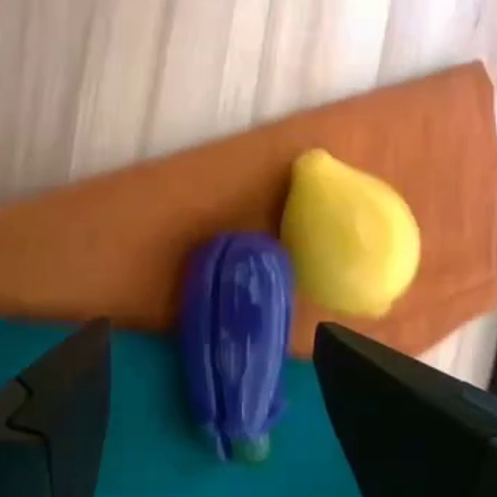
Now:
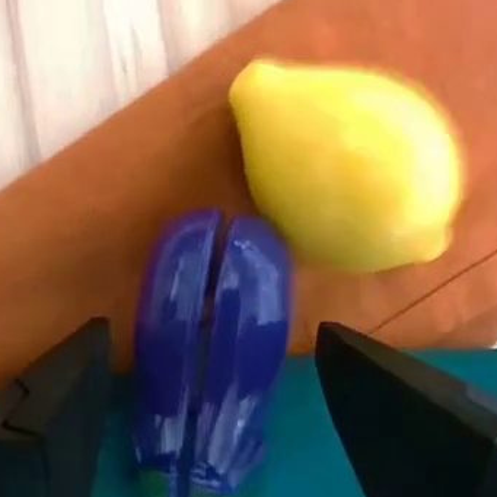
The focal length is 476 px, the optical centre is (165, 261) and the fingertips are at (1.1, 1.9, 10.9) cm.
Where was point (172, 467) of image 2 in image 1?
[210, 423]
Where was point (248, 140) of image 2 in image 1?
[295, 201]
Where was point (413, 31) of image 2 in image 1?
[403, 158]
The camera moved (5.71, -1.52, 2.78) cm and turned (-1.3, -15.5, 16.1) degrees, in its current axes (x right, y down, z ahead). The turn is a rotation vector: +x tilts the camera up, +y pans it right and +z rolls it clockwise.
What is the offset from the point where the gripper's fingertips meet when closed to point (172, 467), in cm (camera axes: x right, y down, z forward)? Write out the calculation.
Match in image 1: (210, 423)
Lens distortion: small
With the camera's turn undone = (210, 423) rotated by (1.3, 15.5, -16.1) degrees = (391, 384)
Shift in x = 391 - 172 = 219 px
Pixels from centre = 391 - 165 = 226 px
Depth = (focal length · move right - pixels from centre · move ahead) / shift = (476 · 5.71 - 226 · 2.78) / 219 = (2717.96 - 628.28) / 219 = 2089.68 / 219 = 9.5 cm
Right of the camera = (x - centre x) · depth / focal length = (172 - 165) · 9.5 / 476 = 0.1 cm
Down from the camera = (y - centre y) · depth / focal length = (467 - 261) · 9.5 / 476 = 4.1 cm
From the fingertips = (right, down, depth) - fingertips = (0.1, 4.1, 9.5) - (1.1, 1.9, 10.9) = (-1.0, 2.2, -1.4) cm
Would closing now pinch that exact spot? maybe
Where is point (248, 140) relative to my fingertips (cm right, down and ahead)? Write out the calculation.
Match in image 1: (295, 201)
Lens distortion: small
With the camera's turn undone = (295, 201) rotated by (1.3, 15.5, -16.1) degrees = (420, 125)
Shift in x = 420 - 248 = 172 px
Pixels from centre = 420 - 165 = 255 px
Depth = (focal length · move right - pixels from centre · move ahead) / shift = (476 · 5.71 - 255 · 2.78) / 172 = (2717.96 - 708.9) / 172 = 2009.06 / 172 = 11.7 cm
Right of the camera = (x - centre x) · depth / focal length = (248 - 165) · 11.7 / 476 = 2.0 cm
Down from the camera = (y - centre y) · depth / focal length = (140 - 261) · 11.7 / 476 = -3.0 cm
From the fingertips = (right, down, depth) - fingertips = (2.0, -3.0, 11.7) - (1.1, 1.9, 10.9) = (0.9, -4.9, 0.8) cm
Would closing now pinch that exact spot? no
